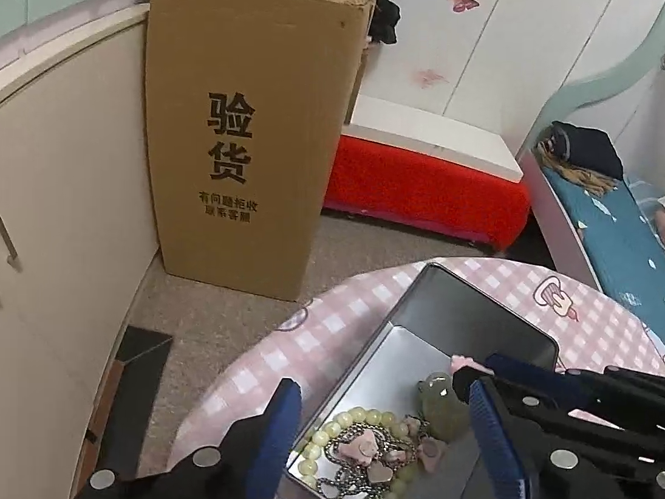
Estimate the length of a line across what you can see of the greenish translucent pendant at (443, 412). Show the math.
Physical span ≈ 4.1 cm
Endpoints: (423, 379), (458, 437)
Span in pixels = sqrt((458 - 423)^2 + (437 - 379)^2) = 68 px
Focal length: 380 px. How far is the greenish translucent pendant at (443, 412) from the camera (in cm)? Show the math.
Distance = focal length * physical span / span in pixels = 380 * 4.1 / 68 = 22.9 cm
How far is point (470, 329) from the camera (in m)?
0.231
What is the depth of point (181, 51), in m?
0.530
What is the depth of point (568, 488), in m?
0.065
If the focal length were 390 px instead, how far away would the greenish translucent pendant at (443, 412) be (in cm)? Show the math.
Distance = focal length * physical span / span in pixels = 390 * 4.1 / 68 = 23.5 cm
